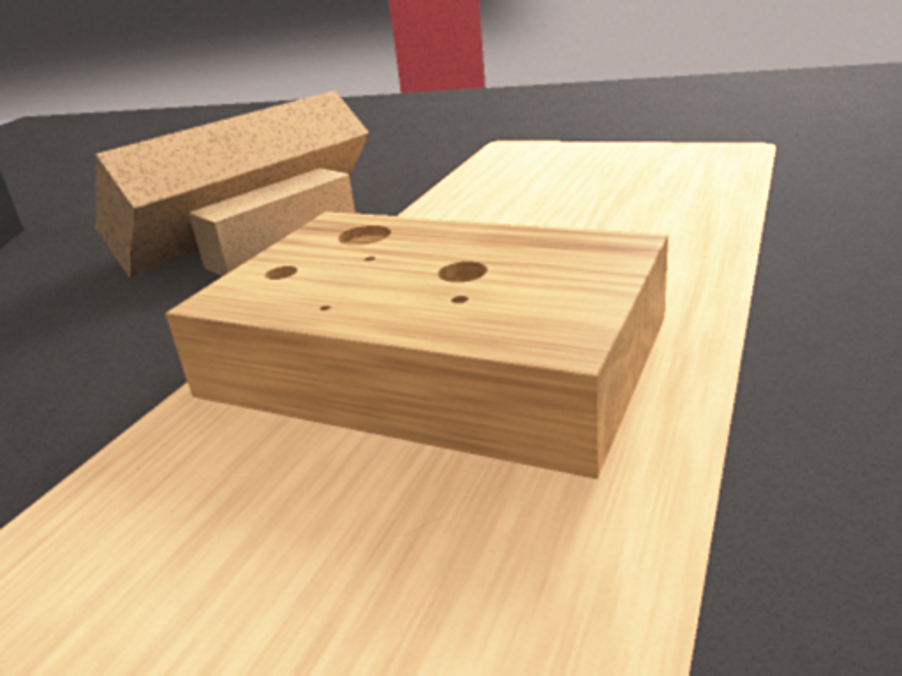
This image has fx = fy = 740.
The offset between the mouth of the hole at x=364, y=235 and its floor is 6 mm.
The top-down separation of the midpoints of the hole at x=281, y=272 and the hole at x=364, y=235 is 52 mm.
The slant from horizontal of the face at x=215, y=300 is 0 deg.
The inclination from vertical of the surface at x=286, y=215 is 0 deg.
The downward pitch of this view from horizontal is 29 deg.
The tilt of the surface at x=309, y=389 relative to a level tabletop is 90 deg.
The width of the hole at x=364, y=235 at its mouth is 27 mm.
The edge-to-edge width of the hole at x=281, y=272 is 16 mm.
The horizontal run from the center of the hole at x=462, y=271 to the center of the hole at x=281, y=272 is 86 mm.
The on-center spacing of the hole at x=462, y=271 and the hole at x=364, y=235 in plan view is 75 mm.
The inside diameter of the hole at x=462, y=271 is 22 mm.
